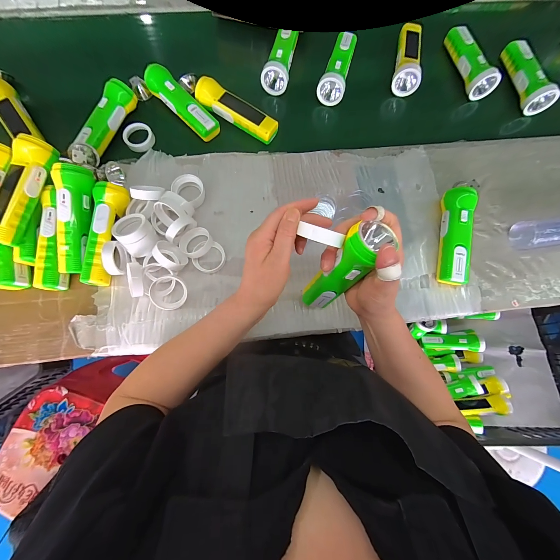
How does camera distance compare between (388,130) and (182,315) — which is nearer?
(182,315)

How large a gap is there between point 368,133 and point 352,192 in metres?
0.172

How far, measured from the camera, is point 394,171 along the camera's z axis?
449mm

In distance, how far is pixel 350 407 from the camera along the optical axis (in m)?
0.215

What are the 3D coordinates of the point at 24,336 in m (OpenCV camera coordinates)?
(-0.393, 0.087, 0.378)

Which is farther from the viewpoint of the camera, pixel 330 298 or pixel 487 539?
pixel 330 298

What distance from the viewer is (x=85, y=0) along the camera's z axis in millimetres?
472

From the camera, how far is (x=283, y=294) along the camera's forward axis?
0.406 metres

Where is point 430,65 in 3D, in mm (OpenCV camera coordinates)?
(305, -436, 498)

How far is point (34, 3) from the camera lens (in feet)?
1.535

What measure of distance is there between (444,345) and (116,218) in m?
0.874

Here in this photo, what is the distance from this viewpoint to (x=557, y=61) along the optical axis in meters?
0.482

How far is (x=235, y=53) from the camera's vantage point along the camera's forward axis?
53.2 centimetres

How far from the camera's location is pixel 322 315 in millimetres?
402

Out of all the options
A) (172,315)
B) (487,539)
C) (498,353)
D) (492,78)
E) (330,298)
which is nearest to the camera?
(487,539)

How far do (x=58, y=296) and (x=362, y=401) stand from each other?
464 mm

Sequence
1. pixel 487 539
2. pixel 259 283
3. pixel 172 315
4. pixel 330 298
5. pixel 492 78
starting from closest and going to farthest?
pixel 487 539 < pixel 259 283 < pixel 330 298 < pixel 172 315 < pixel 492 78

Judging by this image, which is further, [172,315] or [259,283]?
[172,315]

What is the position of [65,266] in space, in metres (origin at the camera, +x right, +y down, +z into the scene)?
(-0.315, -0.020, 0.360)

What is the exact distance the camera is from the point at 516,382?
0.729 m

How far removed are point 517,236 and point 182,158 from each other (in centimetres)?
59.3

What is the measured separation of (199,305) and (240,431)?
0.230 metres

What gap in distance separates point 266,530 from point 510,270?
52.0 cm
